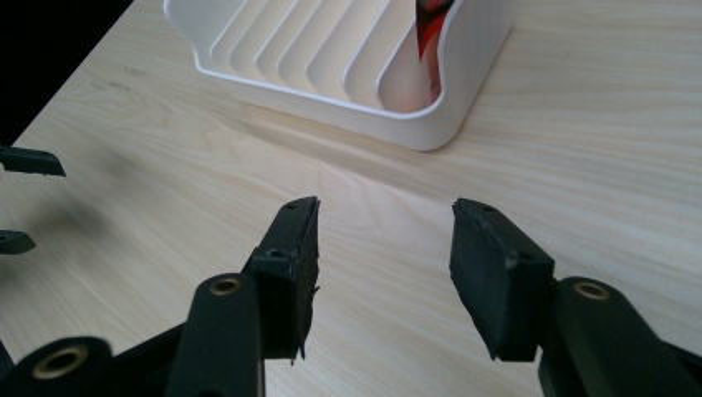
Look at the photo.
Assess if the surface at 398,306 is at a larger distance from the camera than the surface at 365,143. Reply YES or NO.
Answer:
NO
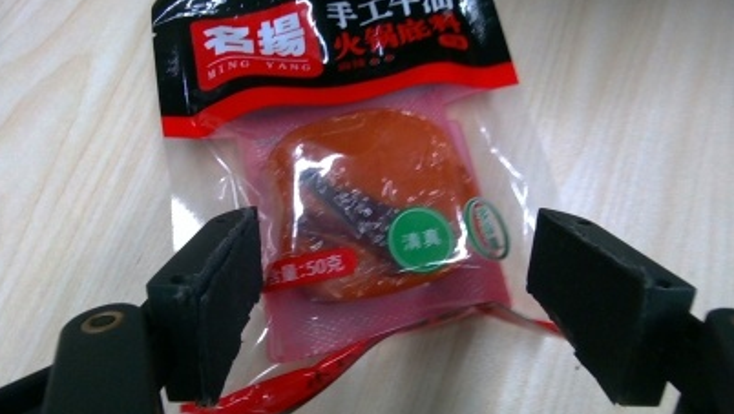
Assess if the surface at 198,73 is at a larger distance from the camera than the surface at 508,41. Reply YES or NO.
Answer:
NO
